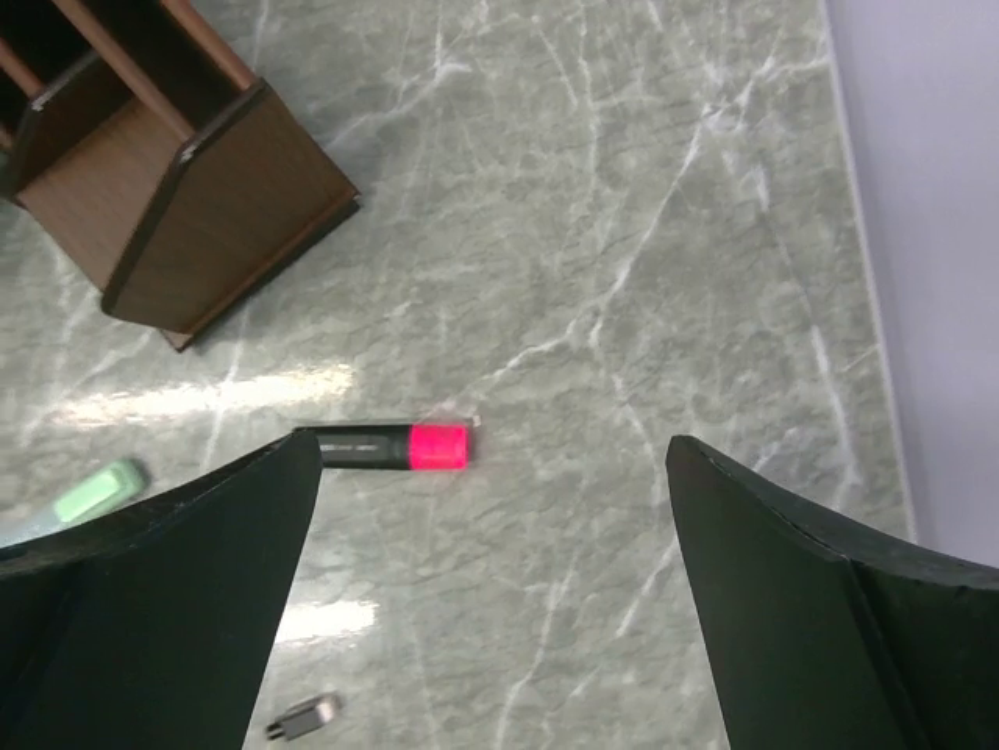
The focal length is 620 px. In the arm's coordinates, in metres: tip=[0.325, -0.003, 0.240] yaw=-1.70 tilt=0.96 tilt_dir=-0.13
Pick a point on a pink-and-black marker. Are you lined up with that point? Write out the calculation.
Pink-and-black marker: pixel (351, 446)
Spot straight below the gripper: (505, 435)
Gap right in the image ≈ -0.091 m
Gap up in the image ≈ -0.007 m
Image right, in the arm's axes = (cos(yaw), sin(yaw)) = (cos(-1.70), sin(-1.70)) = (-0.129, -0.992)
Image up, in the arm's axes = (-sin(yaw), cos(yaw)) = (0.992, -0.129)
Move = gap right * image right + gap up * image up = -0.091 * (-0.129, -0.992) + (-0.007) * (0.992, -0.129) = (0.005, 0.091) m
Target = tip + move = (0.325, -0.003) + (0.005, 0.091) = (0.330, 0.088) m
Length of the move = sqrt(0.005^2 + 0.091^2) = 0.091 m
Lined up (within 0.02 m)? 0.091 >= 0.02, so no
